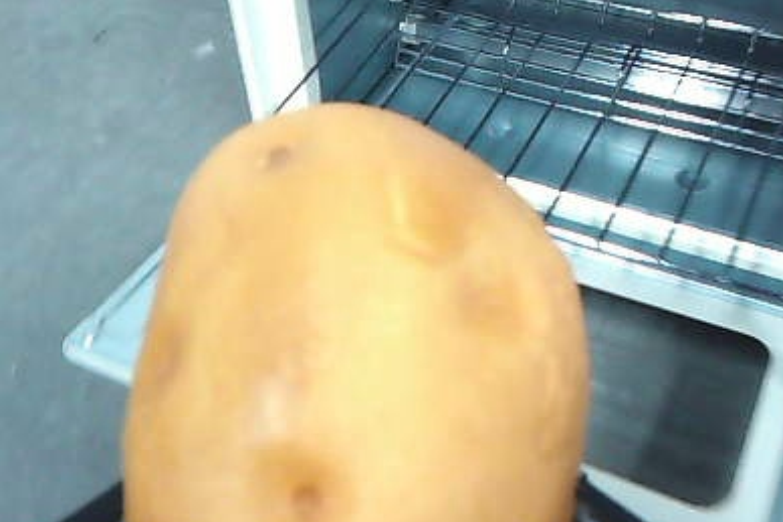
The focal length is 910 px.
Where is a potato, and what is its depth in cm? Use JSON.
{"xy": [364, 434], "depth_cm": 8.9}
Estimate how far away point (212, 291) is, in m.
0.098
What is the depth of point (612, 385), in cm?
40.1
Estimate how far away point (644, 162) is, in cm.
45.4
